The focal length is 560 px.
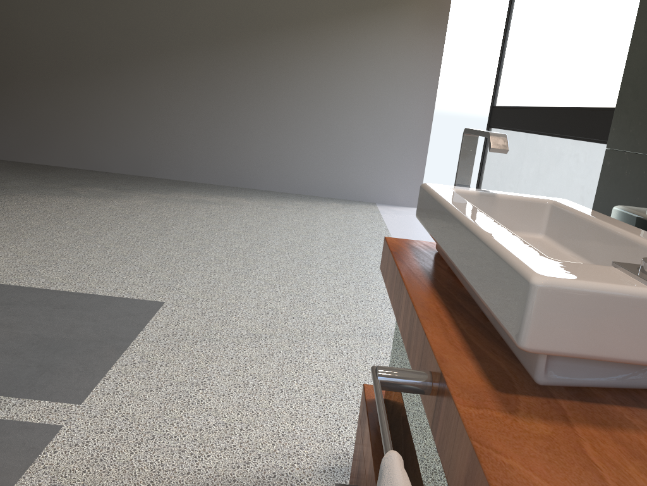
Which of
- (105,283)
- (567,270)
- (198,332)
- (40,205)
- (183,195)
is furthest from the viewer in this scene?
(183,195)

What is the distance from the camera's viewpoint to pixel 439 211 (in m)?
1.08

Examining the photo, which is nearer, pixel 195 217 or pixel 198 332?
pixel 198 332

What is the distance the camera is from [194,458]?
1.58 m

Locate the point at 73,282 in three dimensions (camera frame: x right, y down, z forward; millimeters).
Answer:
(-1251, 226, 2805)

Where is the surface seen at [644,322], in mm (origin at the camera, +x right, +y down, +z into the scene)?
(343, 91, 599)

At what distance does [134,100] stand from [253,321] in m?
4.28

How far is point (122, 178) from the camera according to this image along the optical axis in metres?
5.92

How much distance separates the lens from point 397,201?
6273mm

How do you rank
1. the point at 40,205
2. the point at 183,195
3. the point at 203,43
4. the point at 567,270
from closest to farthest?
the point at 567,270 < the point at 40,205 < the point at 183,195 < the point at 203,43

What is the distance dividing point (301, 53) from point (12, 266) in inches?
153

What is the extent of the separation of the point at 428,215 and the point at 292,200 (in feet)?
15.4

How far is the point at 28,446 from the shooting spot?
1548mm

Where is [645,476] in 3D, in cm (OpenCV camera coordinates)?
(30, 22, 52)

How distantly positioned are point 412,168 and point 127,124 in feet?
10.3

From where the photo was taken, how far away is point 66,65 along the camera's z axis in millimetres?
5965

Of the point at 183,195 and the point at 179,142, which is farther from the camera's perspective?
the point at 179,142

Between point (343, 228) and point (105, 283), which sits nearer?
point (105, 283)

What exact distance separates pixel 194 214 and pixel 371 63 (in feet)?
8.62

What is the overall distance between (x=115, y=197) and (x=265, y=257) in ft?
6.58

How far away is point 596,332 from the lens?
0.60 m

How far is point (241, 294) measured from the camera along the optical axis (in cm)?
291

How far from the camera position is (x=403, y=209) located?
238 inches
